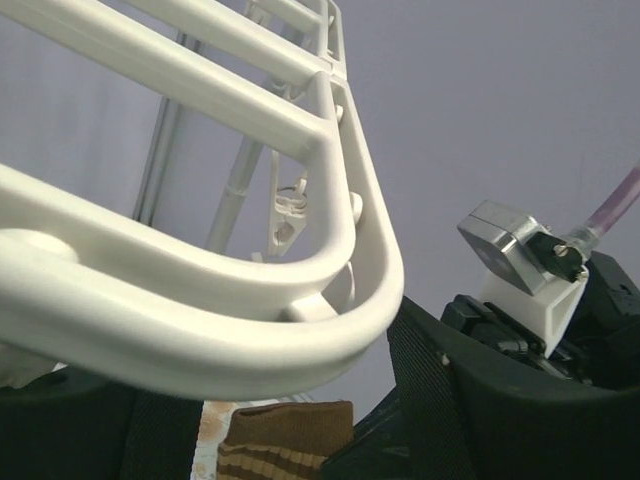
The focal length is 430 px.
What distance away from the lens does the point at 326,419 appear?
0.230 meters

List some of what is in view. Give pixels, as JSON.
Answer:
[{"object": "white plastic rectangular hanger", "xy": [183, 340]}]

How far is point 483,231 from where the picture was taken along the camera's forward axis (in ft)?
0.733

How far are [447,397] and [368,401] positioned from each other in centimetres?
53.5

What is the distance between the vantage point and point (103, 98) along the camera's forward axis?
583 millimetres

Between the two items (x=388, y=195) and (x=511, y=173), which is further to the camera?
(x=388, y=195)

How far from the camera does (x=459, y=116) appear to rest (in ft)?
1.514

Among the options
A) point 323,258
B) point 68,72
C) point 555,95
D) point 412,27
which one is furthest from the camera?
point 68,72

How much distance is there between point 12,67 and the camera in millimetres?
478

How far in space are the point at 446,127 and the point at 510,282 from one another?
28.5 centimetres

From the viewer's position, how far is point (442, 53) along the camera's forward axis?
0.457m

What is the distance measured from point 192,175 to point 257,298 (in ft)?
2.225

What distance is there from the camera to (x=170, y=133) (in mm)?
689

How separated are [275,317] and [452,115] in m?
0.447

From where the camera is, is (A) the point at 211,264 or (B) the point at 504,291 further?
(B) the point at 504,291

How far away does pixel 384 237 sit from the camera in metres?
0.096

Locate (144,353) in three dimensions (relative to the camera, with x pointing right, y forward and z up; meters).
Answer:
(-0.023, 0.054, -0.015)

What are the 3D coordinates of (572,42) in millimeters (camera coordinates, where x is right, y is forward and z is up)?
(231, 397, 181)
